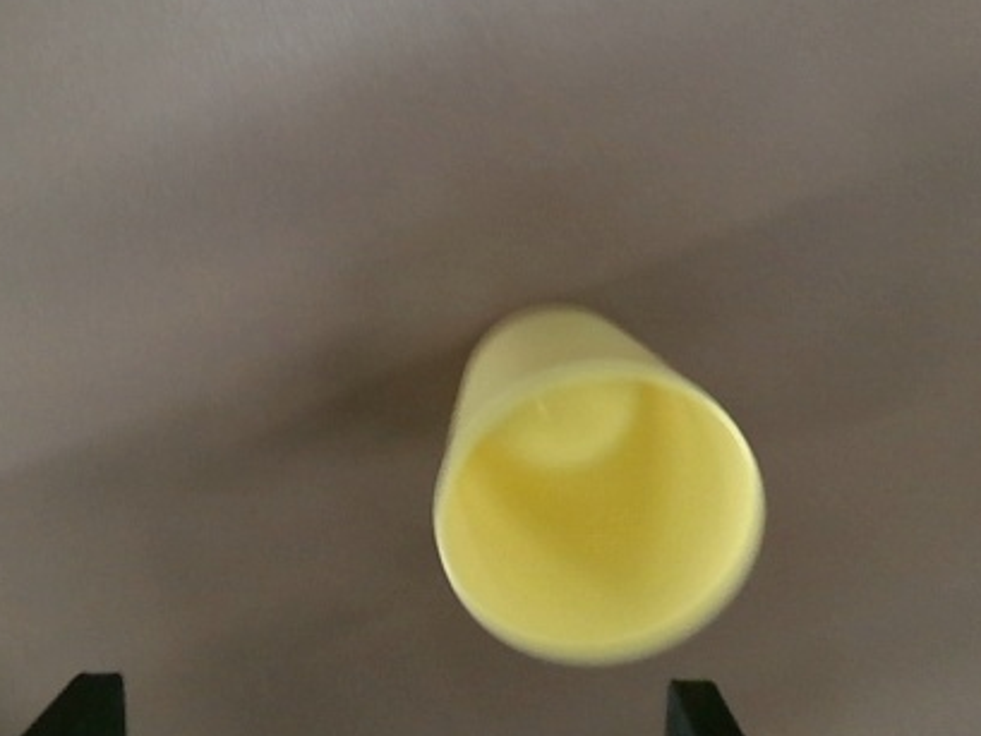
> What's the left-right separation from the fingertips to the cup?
Right 0.054 m
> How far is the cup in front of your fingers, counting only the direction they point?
0.128 m
